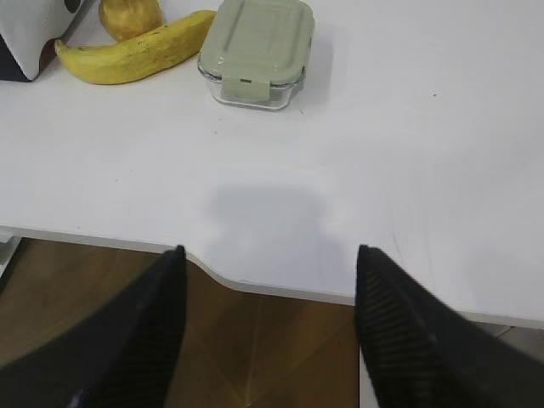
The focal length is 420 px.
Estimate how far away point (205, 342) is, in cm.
109.7
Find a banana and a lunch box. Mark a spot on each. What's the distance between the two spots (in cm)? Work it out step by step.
Banana: pixel (135, 50), depth ≈ 43.5 cm
Lunch box: pixel (257, 50), depth ≈ 40.2 cm
Difference across the image ≈ 12.9 cm
Depth difference = 43.5 - 40.2 = 3.3 cm
Total distance = √(difference across the image² + depth difference²) = √(12.9² + 3.3²) = 13.3 cm
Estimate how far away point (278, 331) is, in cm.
111.9
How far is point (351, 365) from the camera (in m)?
1.075
